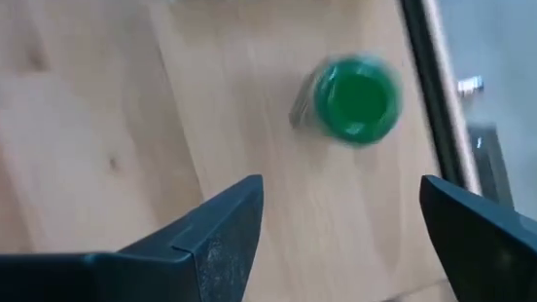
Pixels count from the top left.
Q1. Tell me how far the end effector's fingertips are from the green-lidded jar. Report lengths in inches. Reply in plain English.
A1. The gap from the gripper tips to the green-lidded jar is around 2.1 inches.

